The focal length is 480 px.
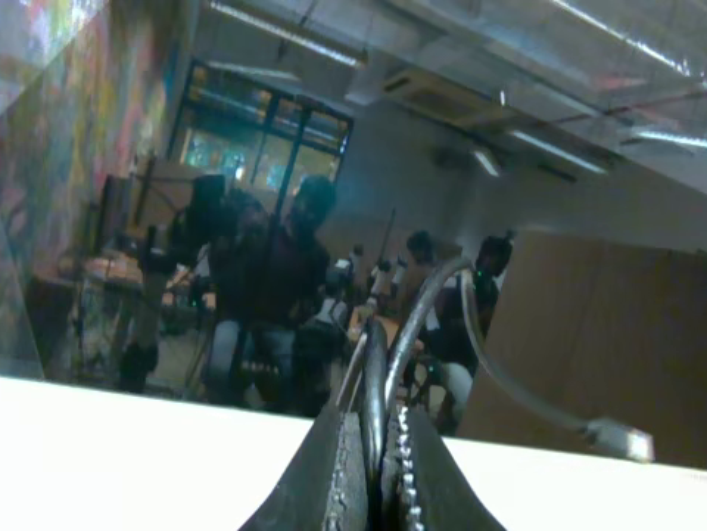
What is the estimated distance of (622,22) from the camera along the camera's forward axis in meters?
2.316

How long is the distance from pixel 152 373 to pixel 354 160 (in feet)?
1.186

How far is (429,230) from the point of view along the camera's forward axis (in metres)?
0.659

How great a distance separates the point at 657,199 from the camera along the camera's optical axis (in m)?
0.748

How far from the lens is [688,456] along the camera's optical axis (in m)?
0.788

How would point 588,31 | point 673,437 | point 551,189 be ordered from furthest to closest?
point 588,31 > point 673,437 > point 551,189

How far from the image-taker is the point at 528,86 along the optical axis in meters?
2.535

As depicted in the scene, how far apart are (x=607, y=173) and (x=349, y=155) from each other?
0.415 meters

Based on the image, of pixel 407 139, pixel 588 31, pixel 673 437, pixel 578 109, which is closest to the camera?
pixel 407 139

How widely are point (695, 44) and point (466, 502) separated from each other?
3.244m

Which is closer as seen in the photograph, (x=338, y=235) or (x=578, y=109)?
(x=338, y=235)

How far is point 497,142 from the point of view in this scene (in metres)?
0.684

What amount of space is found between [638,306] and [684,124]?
2577 millimetres

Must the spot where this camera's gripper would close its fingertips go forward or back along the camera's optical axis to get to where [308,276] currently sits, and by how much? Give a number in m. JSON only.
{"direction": "forward", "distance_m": 0.521}

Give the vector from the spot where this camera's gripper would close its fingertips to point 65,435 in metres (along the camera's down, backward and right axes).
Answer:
(0.127, -0.365, -0.275)

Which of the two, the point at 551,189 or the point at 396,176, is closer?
the point at 396,176

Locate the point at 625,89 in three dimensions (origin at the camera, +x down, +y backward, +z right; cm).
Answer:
(-98.4, -258.2, 151.8)

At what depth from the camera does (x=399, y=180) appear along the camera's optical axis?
64.6 centimetres

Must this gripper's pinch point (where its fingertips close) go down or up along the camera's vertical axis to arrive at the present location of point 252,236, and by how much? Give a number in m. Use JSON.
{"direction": "up", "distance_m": 0.069}

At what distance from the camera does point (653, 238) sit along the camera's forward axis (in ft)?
2.462

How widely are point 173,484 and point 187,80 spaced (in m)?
0.450

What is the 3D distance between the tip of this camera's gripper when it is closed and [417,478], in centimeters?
3.0

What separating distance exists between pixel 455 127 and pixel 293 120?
22.7cm

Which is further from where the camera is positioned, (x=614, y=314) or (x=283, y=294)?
(x=614, y=314)

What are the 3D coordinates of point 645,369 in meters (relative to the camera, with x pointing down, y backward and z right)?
(0.171, -0.760, 0.482)

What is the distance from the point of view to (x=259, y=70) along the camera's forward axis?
59.8cm

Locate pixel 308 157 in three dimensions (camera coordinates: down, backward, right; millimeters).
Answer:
(-138, -616, -56)
